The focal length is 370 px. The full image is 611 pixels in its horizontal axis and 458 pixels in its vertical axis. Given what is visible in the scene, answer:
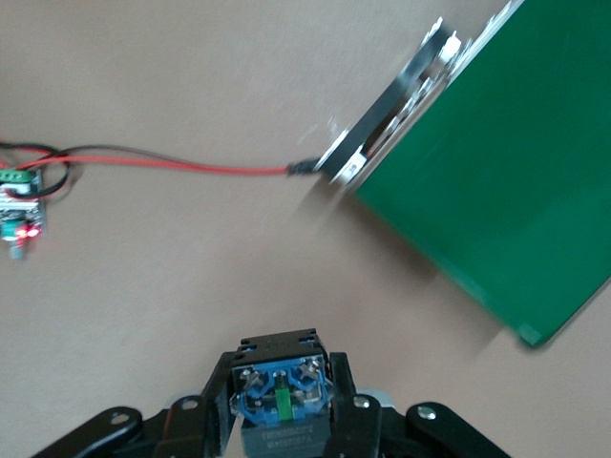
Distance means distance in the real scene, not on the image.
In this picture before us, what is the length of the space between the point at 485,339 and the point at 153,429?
0.267 meters

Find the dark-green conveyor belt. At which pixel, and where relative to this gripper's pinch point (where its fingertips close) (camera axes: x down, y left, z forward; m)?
(506,191), offset (-0.086, -0.124, 0.047)

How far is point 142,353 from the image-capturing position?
0.289 metres

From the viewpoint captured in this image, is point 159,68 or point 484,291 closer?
point 484,291

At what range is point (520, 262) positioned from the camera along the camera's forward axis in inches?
8.56

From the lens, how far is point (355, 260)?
0.935 ft

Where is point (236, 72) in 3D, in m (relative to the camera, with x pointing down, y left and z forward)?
(-0.116, 0.052, 0.265)

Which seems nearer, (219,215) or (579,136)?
(579,136)

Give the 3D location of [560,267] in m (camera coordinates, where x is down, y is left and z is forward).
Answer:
(0.020, -0.149, 0.217)

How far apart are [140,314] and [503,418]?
307 mm

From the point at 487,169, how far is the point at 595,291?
0.099 meters

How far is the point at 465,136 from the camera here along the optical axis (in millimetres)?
207

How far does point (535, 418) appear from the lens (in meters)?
0.307

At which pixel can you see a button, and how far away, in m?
[283,389], 0.128 m

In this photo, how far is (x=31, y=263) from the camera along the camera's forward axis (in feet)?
0.908

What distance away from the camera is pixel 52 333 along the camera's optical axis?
28.4 cm

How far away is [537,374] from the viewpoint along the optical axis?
11.91 inches

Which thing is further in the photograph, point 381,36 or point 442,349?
point 442,349

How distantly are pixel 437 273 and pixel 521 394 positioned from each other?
128 mm

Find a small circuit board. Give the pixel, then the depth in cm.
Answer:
(21, 205), 26.2 cm
